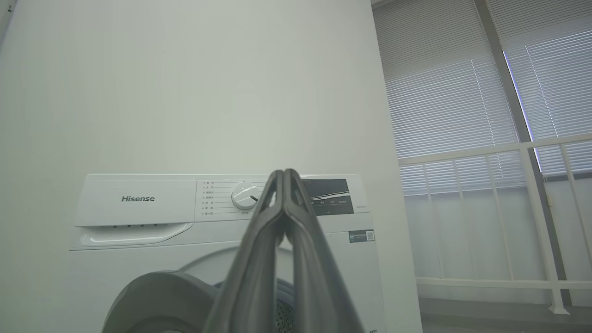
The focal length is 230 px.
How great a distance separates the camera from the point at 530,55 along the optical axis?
53.19 inches

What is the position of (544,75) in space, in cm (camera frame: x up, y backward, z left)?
(53.2, -131.9, -156.0)

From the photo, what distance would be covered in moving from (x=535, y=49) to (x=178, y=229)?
2.140 metres

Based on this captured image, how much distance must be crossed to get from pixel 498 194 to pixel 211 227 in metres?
1.891

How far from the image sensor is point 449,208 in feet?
5.397

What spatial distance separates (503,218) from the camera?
148.3 cm

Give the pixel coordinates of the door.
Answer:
(157, 301)

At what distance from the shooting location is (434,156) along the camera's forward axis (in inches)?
63.78

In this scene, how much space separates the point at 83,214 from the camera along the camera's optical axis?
39.5 cm

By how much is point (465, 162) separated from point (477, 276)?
0.816m

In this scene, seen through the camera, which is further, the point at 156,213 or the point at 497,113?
the point at 497,113

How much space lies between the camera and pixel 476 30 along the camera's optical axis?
59.01 inches

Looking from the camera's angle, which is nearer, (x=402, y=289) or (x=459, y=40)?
(x=402, y=289)

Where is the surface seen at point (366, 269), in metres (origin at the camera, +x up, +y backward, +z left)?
(-0.247, -0.506, -0.160)

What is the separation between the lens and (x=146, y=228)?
0.419 metres

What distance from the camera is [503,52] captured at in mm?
1421

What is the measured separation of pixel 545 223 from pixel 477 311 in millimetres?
716

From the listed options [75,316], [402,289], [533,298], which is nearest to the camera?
[75,316]
